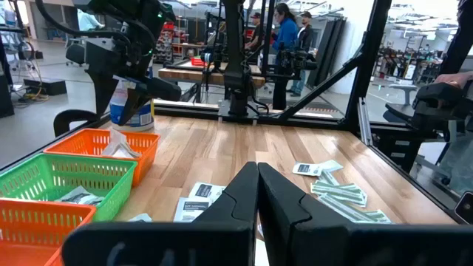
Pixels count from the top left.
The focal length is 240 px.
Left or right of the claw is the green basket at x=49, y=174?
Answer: Left
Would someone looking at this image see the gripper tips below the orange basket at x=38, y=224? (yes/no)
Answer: No
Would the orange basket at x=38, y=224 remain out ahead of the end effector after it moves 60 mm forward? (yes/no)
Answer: Yes
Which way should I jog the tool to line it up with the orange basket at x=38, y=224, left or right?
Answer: Left
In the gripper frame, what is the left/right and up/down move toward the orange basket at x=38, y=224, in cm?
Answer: Left 23.4 cm / down 12.8 cm
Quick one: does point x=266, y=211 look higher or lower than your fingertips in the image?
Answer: Lower
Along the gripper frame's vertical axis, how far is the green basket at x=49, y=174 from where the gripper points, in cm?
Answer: Down 12.5 cm
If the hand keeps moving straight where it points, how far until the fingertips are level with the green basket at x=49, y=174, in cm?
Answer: 22.6 cm
